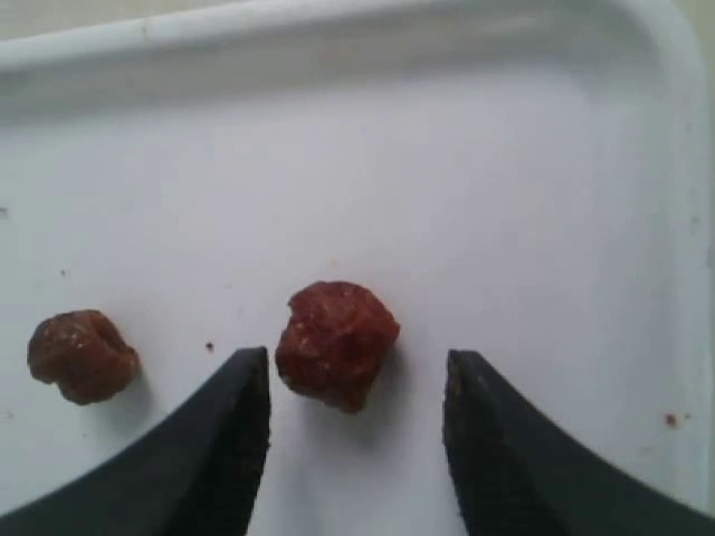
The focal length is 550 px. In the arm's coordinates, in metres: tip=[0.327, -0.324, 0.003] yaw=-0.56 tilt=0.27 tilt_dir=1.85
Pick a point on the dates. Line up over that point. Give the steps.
Dates: pixel (334, 343)
Going straight down, the gripper lands at: (363, 389)
Gap right in the picture ≈ -0.006 m
Gap up in the picture ≈ 0.011 m
Picture right, in the arm's axes = (cos(yaw), sin(yaw)) = (cos(-0.56), sin(-0.56)) = (0.847, -0.531)
Picture up, in the arm's axes = (-sin(yaw), cos(yaw)) = (0.531, 0.847)
Move = gap right * picture right + gap up * picture up = -0.006 * (0.847, -0.531) + 0.011 * (0.531, 0.847) = (0.001, 0.013) m
Goal = tip + move = (0.327, -0.324) + (0.001, 0.013) = (0.328, -0.311) m
Distance to move = sqrt(0.001^2 + 0.013^2) = 0.013 m
Lined up before the move (within 0.02 m)? 0.013 < 0.02, so yes
